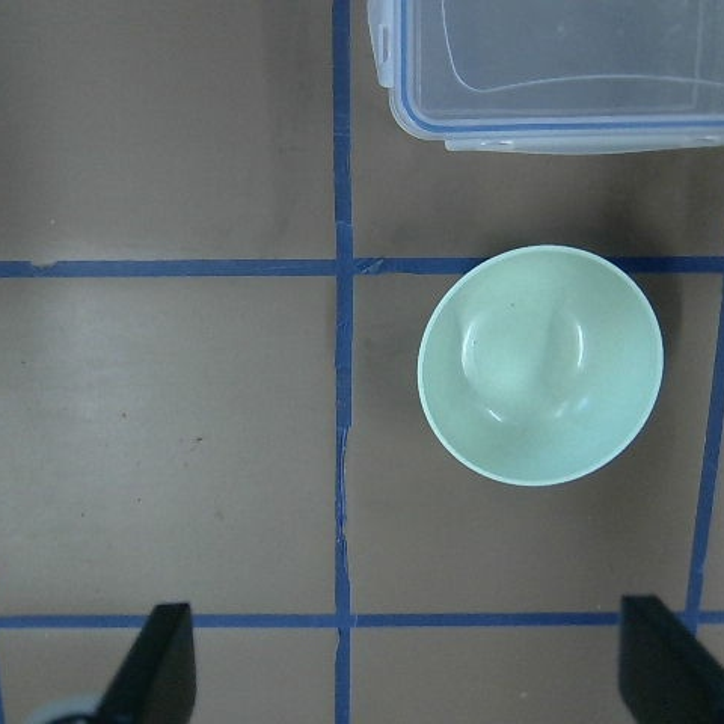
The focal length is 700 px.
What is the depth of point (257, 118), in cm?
40.6
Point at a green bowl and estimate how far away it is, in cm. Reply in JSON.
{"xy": [539, 361], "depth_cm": 43.2}
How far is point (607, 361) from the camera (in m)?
0.412
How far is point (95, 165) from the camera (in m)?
0.411
